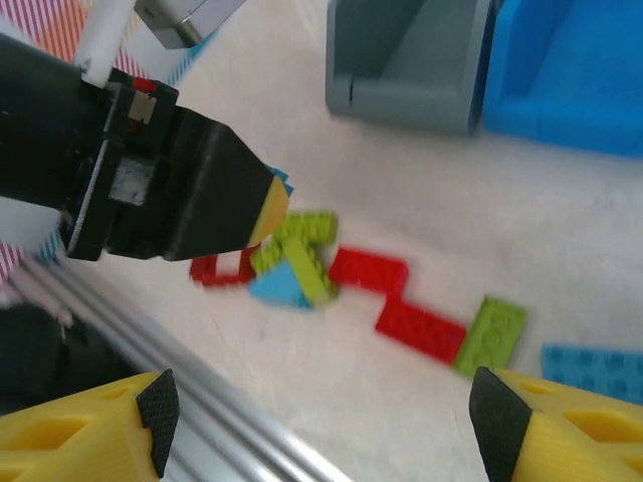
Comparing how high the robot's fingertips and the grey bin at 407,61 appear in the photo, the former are lower.
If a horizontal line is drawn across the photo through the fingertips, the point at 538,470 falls below it.
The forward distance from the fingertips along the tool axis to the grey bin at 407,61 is 43 cm.
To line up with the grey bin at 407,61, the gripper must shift right.
